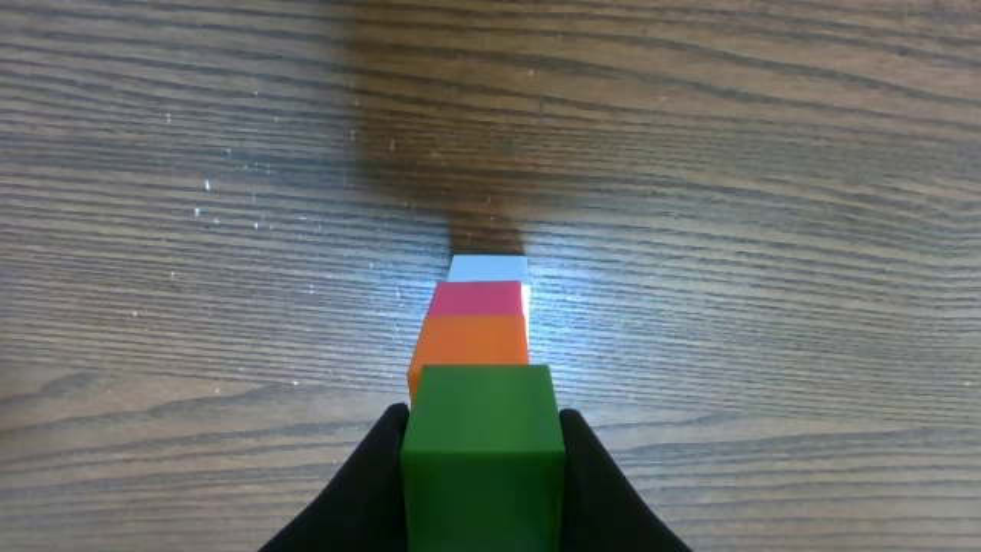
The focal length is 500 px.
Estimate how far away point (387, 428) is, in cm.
9.0
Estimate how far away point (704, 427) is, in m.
0.203
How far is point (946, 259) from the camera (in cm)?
17.4
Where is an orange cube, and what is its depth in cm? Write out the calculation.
Location: (471, 338)
Edge pixels: (412, 360), (525, 325)
Apparent size = √((525 - 412)² + (360 - 325)²) = 118 px
True size ≈ 2.8 cm
Depth = focal length · true size / apparent size = 500 · 2.8 / 118 = 11.9 cm
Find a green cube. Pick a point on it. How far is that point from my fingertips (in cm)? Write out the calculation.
Where the fingertips would meet: pixel (489, 435), depth ≈ 9.9 cm
Green cube: pixel (482, 445), depth ≈ 8.0 cm
Forward = object depth - fingertip depth = 8.0 - 9.9 = -1.9 cm
Right of the fingertips ≈ -0.1 cm
Down from the fingertips ≈ -0.4 cm
Straight-line distance = √(forward² + right² + down²) = √((-1.9)² + (-0.1)² + (-0.4)²) = 1.9 cm
